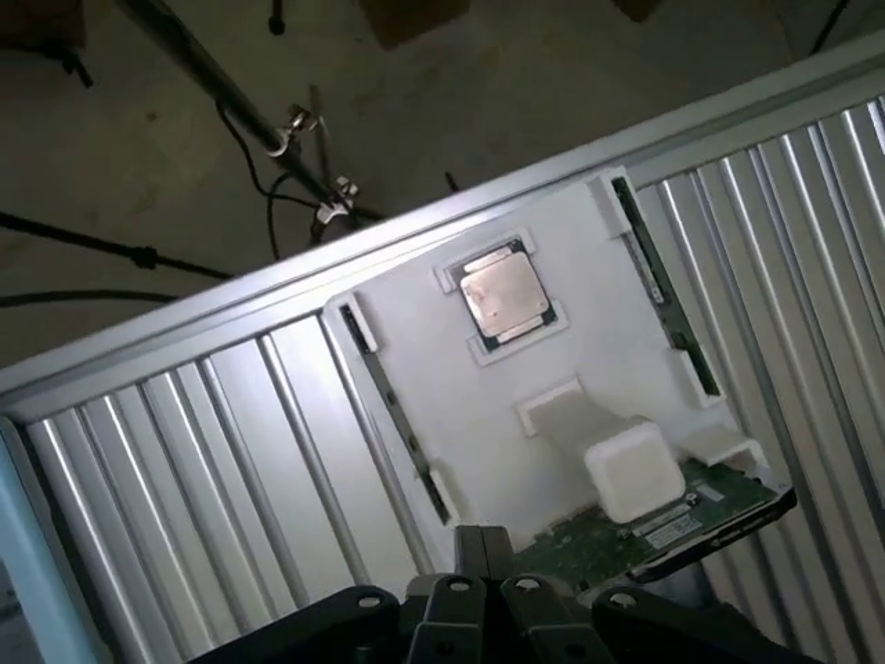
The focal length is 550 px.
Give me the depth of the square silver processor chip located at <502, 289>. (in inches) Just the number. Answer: 12.2
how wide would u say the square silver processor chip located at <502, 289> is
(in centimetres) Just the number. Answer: 4.3
